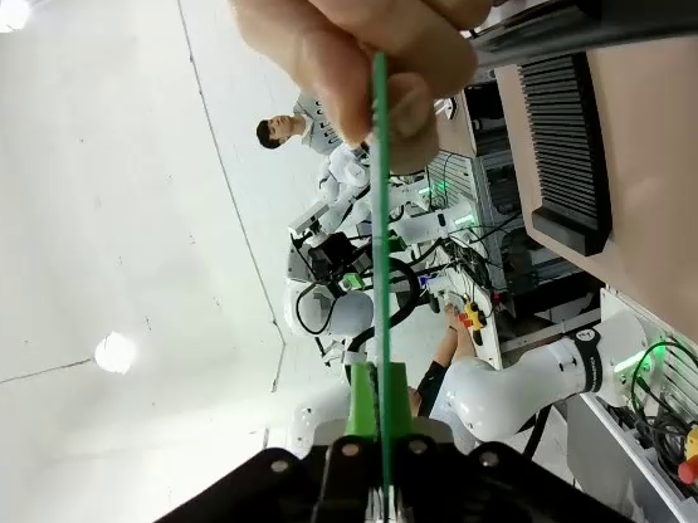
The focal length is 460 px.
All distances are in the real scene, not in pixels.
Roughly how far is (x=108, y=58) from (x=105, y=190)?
1.54m

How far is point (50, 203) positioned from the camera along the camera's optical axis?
4648 millimetres

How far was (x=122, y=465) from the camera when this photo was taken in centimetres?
388.2

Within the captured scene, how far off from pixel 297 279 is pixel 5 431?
5246 mm

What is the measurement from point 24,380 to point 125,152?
294.3 centimetres

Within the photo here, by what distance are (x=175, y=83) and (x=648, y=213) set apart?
5007 millimetres

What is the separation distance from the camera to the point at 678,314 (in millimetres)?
434

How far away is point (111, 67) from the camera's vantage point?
4.29 metres

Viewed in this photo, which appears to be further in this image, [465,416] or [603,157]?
[465,416]

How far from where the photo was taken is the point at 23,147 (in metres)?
4.36

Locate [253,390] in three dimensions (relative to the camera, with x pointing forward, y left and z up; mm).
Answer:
(4931, 1091, -1459)

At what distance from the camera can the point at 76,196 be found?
4694 millimetres

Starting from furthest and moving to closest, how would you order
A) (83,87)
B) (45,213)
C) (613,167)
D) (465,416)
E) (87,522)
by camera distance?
1. (45,213)
2. (83,87)
3. (87,522)
4. (465,416)
5. (613,167)

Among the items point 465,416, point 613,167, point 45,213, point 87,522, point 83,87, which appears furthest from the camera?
point 45,213

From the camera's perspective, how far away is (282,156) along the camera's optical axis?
194.76 inches

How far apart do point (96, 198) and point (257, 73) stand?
237.4 cm

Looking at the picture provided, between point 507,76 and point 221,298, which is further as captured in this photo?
point 221,298

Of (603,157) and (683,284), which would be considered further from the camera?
(603,157)

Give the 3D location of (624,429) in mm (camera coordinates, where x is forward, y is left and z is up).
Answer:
(834, -614, -377)

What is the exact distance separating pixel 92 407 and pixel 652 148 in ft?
20.30

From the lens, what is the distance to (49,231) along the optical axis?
4744 millimetres

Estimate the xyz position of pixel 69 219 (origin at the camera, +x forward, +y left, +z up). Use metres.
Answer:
(4.762, 3.389, 0.512)

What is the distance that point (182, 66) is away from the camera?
4.43m
